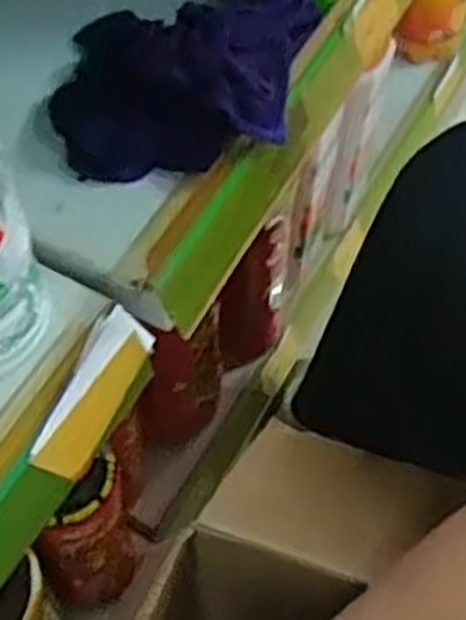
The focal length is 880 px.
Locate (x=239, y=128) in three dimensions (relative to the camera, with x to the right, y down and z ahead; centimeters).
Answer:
(0.3, -8.5, 41.0)

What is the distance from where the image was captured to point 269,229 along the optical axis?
1.990 feet

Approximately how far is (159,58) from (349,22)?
14.2 cm

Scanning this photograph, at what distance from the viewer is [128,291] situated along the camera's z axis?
39.6 cm

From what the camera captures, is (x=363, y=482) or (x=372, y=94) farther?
(x=372, y=94)

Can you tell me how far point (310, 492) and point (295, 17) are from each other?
1.046 ft

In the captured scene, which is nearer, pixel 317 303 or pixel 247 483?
pixel 247 483

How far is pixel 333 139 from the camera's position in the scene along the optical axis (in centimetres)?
67.0

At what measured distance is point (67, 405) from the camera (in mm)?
359

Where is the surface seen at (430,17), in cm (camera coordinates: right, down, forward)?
(20.6, -30.5, 91.7)

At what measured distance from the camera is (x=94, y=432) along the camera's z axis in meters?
0.381

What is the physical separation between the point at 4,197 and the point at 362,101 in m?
0.414

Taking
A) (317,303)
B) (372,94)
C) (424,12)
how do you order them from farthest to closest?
1. (424,12)
2. (317,303)
3. (372,94)

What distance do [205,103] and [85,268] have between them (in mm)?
92

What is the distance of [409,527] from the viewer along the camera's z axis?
1.980 ft

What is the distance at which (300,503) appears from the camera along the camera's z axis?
1.990 feet

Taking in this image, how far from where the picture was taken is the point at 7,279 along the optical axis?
320 millimetres

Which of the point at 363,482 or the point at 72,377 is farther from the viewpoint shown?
the point at 363,482

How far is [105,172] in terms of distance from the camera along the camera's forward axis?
0.426m

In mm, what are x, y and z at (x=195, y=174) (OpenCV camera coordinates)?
(-18, -65, 417)

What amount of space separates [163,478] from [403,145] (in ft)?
1.844

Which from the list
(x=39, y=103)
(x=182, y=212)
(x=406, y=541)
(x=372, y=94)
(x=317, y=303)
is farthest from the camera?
(x=317, y=303)

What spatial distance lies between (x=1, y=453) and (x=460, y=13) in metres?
0.760
